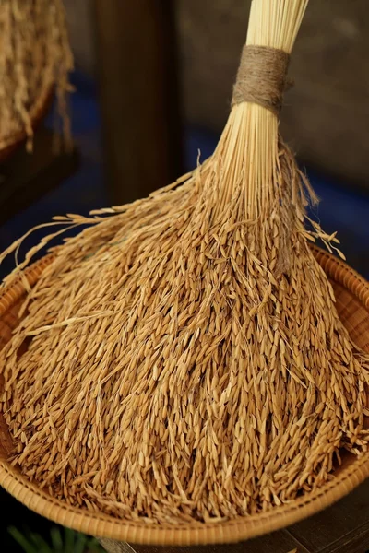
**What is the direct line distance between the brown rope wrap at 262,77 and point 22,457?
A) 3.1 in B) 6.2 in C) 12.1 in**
C

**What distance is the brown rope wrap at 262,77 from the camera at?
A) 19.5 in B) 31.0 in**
B

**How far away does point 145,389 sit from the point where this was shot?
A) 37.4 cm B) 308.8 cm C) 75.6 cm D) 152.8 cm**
C

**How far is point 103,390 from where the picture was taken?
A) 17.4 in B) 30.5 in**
B

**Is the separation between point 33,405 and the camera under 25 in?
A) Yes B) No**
B

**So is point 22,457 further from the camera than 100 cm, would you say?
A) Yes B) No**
B

